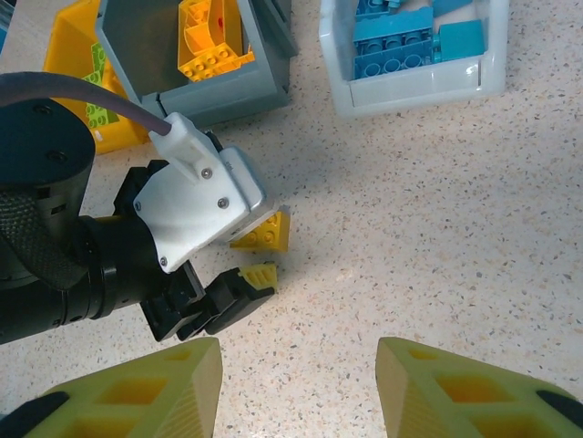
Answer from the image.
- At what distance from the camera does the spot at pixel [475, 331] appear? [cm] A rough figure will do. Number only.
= 24
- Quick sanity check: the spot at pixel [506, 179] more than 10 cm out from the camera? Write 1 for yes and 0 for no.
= 1
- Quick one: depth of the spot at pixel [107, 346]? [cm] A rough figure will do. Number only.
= 37
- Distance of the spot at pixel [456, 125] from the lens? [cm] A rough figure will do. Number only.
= 28
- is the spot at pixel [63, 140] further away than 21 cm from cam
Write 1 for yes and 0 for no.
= 0
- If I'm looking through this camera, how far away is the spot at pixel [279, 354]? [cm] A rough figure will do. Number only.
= 29
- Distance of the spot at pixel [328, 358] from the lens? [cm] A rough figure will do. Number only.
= 27
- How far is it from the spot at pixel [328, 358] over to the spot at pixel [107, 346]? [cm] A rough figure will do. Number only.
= 24
